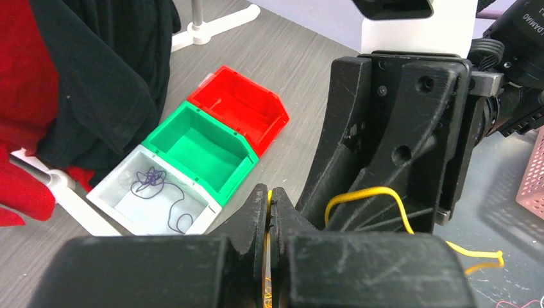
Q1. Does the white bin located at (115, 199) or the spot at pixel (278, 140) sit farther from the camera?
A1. The spot at pixel (278, 140) is deeper.

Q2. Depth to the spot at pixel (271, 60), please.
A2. I'd say 71.8 cm.

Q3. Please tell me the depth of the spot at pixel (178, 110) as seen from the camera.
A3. Its depth is about 52.7 cm.

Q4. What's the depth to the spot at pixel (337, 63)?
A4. Its depth is about 15.5 cm.

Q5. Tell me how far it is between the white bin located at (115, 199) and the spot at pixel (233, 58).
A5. That's roughly 43.1 cm.

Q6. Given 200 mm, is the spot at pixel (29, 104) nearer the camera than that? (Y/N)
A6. N

